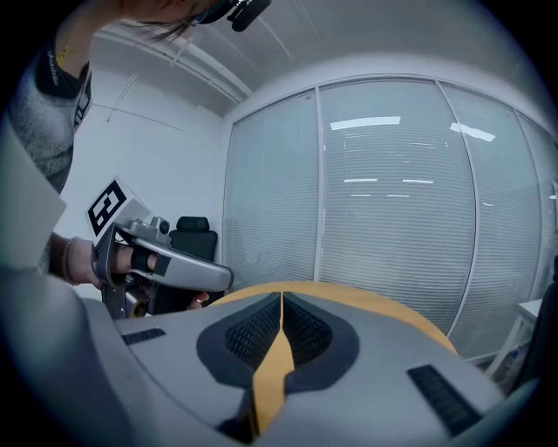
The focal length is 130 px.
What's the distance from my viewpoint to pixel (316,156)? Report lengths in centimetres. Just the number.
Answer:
88.5
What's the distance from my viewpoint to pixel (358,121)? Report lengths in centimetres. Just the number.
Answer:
71.4
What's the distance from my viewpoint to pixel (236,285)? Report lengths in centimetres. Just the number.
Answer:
134.1
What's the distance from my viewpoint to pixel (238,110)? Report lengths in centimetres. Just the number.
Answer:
132.4
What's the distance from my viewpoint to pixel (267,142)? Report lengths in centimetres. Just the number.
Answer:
110.7
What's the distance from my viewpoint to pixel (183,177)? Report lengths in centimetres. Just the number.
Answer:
121.8
